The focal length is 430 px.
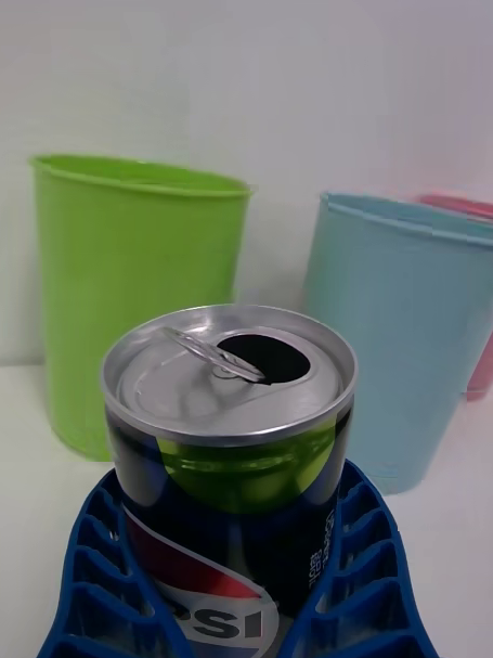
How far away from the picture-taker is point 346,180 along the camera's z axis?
19.79 inches

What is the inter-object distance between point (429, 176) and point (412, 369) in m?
0.34

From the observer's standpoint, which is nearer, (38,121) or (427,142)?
(38,121)

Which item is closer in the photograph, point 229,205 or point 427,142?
point 229,205

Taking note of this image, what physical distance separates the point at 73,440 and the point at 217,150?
31.1cm

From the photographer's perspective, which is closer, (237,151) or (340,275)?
(340,275)

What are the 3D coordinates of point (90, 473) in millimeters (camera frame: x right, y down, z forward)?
(-122, 112, 330)

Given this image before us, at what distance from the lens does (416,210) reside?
0.41 m

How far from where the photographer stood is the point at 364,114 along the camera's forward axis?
0.47 m

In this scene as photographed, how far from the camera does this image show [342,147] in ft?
1.59

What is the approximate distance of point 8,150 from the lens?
37.0 cm

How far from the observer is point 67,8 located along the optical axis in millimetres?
343

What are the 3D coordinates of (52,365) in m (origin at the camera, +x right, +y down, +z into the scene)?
(-0.155, 0.029, 0.336)

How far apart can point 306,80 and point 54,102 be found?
248 mm

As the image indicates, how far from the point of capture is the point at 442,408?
33.6 cm

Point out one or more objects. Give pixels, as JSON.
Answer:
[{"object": "pink bin", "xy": [488, 369]}, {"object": "aluminum can", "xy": [230, 453]}]

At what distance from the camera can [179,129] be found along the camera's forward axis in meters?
0.41

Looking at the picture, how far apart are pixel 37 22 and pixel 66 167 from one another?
4.71 inches
